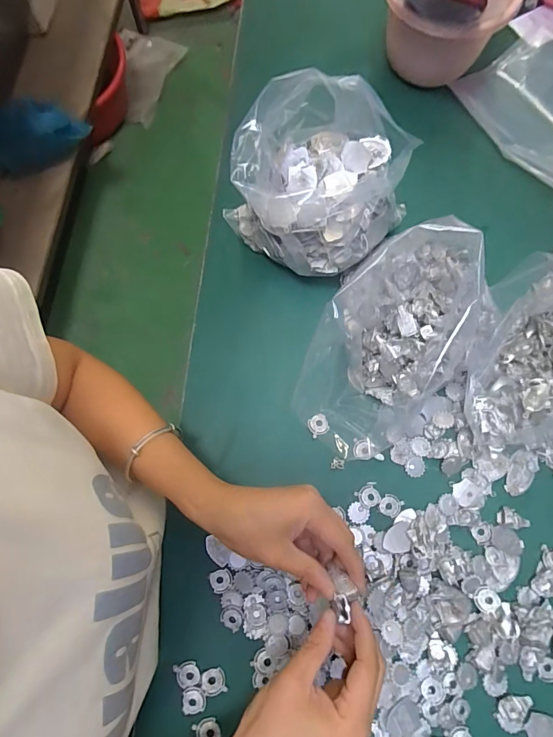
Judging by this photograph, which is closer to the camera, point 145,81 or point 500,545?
point 500,545

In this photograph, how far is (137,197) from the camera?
137.5 centimetres

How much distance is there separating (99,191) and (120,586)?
1.42 m

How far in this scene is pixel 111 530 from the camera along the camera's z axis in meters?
0.23

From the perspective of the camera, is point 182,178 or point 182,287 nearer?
point 182,287

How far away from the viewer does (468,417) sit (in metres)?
0.41

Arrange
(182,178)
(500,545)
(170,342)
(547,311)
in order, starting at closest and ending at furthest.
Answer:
(500,545)
(547,311)
(170,342)
(182,178)

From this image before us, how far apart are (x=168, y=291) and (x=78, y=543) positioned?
110.3 cm

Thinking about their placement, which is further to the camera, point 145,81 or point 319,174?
point 145,81

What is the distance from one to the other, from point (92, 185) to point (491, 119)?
4.036 feet

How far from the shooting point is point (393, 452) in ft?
1.36

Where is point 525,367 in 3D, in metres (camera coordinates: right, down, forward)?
(0.254, 0.002, 0.433)

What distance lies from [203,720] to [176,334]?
0.97m

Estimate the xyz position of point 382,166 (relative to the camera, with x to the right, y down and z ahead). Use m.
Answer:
(0.100, -0.190, 0.417)

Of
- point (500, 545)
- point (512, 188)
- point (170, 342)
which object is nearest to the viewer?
point (500, 545)

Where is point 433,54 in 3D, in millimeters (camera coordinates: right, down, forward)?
(176, -354, 515)

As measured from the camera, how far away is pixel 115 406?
1.175 ft

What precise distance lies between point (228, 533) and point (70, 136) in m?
1.16

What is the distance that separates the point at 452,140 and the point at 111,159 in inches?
47.54

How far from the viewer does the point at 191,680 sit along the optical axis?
0.34 m

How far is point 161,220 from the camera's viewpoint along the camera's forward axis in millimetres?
1342

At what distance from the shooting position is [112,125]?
4.768 feet

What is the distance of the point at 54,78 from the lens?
1.18m
